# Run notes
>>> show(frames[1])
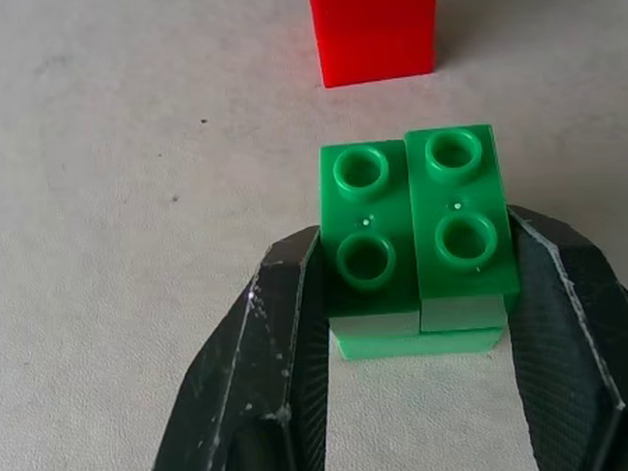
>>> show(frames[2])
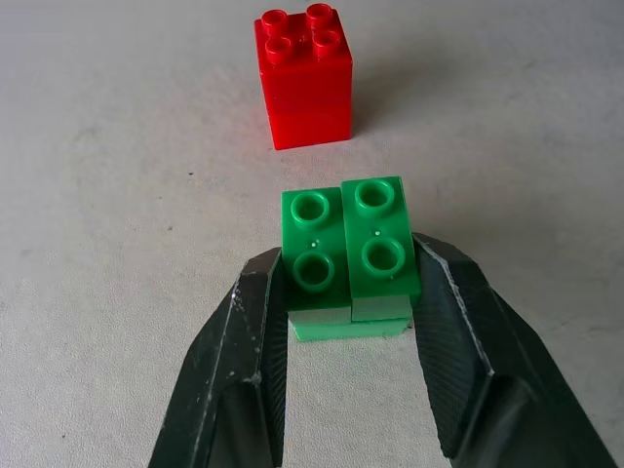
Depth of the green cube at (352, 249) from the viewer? 3.8 inches
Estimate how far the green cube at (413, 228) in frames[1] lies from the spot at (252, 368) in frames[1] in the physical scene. 1.6 inches
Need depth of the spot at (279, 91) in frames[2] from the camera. 5.2 inches
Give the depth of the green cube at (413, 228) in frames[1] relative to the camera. 3.7 inches
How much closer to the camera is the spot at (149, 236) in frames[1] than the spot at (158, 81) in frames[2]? 1.6 inches
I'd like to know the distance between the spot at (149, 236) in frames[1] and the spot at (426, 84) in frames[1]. 3.3 inches
